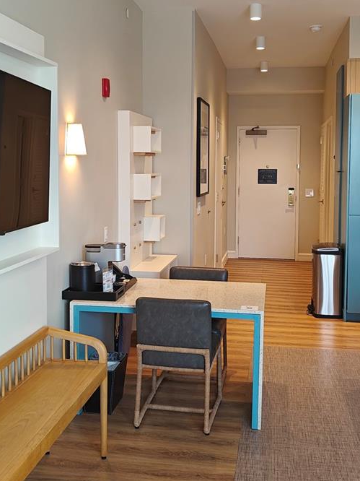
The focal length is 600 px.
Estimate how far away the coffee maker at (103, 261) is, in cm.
436.8
